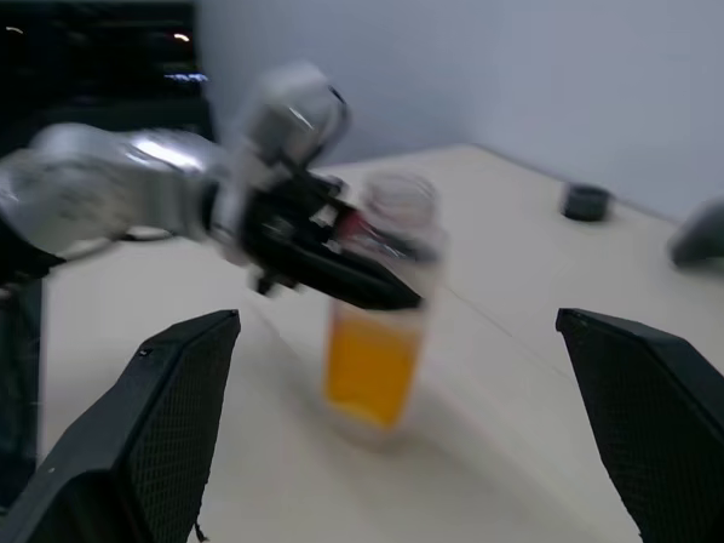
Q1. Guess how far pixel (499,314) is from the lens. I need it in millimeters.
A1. Approx. 463 millimeters.

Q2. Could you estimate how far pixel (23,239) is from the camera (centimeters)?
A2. Approx. 27.3 centimeters.

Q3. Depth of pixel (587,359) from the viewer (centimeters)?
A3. Approx. 9.1 centimeters.

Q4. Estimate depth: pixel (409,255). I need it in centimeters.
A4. Approx. 23.5 centimeters.

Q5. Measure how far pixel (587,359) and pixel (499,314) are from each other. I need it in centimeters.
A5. Approx. 38.3 centimeters.

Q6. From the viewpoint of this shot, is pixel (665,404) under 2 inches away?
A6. No.

